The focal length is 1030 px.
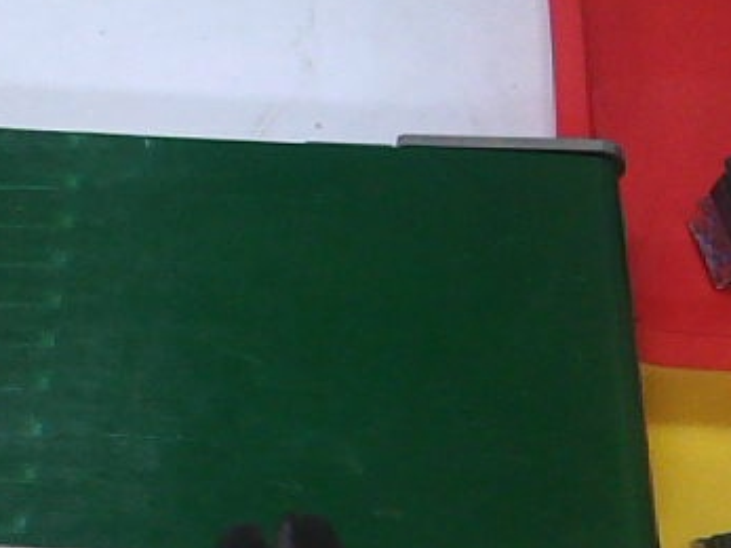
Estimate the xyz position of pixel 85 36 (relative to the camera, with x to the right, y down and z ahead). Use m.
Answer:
(-0.127, -0.108, 0.468)

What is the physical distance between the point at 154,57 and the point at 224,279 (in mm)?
170

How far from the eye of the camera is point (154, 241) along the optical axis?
0.34m

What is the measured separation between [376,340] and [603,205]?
3.72 inches

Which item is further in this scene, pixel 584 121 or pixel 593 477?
pixel 584 121

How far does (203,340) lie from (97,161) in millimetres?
77

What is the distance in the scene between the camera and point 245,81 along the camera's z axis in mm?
464

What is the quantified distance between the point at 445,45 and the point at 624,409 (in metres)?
0.22

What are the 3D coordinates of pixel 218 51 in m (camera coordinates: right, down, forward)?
(-0.067, -0.100, 0.471)

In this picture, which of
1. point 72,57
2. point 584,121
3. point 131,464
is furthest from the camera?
point 72,57

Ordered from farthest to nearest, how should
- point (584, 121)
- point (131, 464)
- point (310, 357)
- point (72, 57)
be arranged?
point (72, 57) → point (584, 121) → point (310, 357) → point (131, 464)

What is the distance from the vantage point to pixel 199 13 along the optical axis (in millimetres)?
481

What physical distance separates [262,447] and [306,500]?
21 mm

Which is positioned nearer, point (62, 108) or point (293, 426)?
point (293, 426)

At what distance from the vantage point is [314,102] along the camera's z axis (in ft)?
1.52

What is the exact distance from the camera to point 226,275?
338 millimetres

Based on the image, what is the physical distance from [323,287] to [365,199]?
0.04 m

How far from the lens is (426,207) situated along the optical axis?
0.36 meters

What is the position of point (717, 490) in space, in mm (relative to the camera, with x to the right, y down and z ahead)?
(127, 79, 390)

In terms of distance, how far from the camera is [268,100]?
18.13 inches

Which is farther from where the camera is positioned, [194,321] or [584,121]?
[584,121]

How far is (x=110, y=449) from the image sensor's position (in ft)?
1.01

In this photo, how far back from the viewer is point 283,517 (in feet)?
0.99
